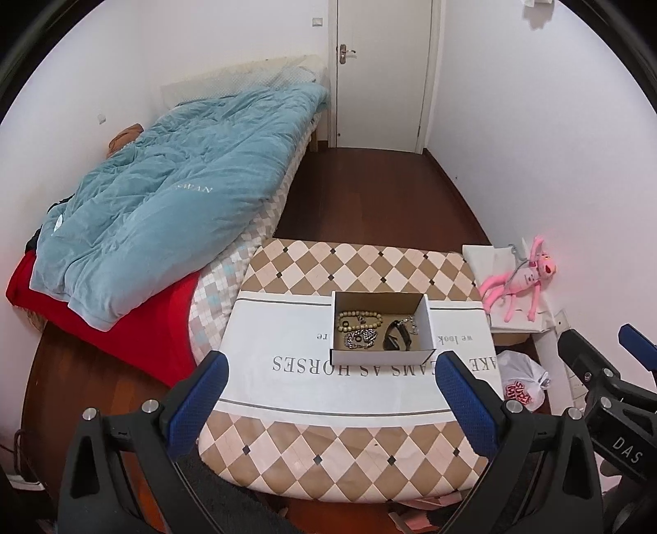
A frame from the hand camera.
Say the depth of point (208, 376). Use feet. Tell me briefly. That's 0.3 ft.
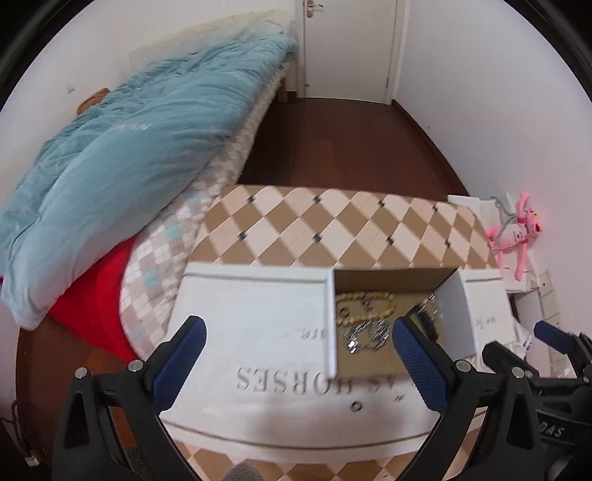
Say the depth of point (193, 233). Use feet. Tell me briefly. That's 1.2 ft.
